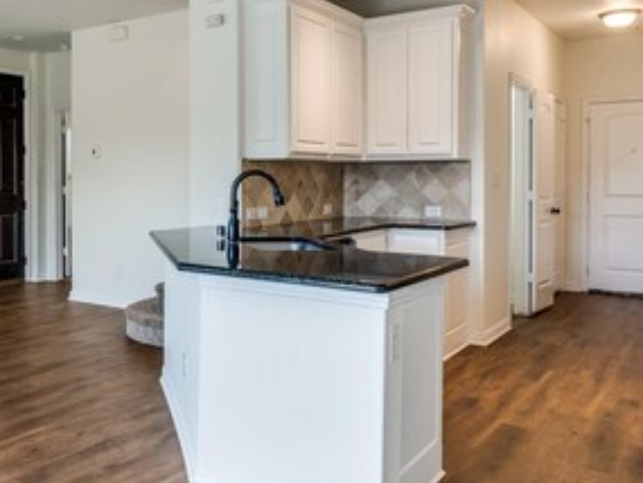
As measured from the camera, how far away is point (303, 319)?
8.72 feet

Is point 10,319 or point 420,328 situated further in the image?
point 10,319

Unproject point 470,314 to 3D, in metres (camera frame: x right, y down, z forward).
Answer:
(1.05, 0.51, 5.65)

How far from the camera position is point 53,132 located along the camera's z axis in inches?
306

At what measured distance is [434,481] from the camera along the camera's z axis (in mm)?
3177

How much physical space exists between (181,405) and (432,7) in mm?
3561

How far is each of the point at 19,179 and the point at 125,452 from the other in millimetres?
5351

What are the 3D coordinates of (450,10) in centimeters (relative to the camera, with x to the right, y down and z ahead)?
(88, -164, 510)

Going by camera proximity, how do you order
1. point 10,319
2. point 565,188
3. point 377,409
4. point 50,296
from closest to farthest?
1. point 377,409
2. point 10,319
3. point 50,296
4. point 565,188

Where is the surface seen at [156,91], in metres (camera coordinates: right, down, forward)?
(-1.52, -1.38, 6.25)

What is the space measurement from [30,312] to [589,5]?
5.62 metres

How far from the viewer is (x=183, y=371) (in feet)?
11.5

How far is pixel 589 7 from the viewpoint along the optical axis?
256 inches

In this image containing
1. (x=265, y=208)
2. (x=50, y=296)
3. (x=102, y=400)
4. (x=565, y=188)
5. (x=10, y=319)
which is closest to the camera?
(x=102, y=400)

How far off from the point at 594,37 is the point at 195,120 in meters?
5.30

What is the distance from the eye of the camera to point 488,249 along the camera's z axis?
5.75m

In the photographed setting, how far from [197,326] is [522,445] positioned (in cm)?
171

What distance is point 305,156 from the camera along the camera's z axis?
4.69 meters

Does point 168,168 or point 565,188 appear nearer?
point 168,168

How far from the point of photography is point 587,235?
27.8 ft

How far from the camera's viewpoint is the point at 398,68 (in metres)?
5.33

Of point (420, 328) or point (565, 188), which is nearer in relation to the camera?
point (420, 328)

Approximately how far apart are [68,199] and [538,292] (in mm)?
5077
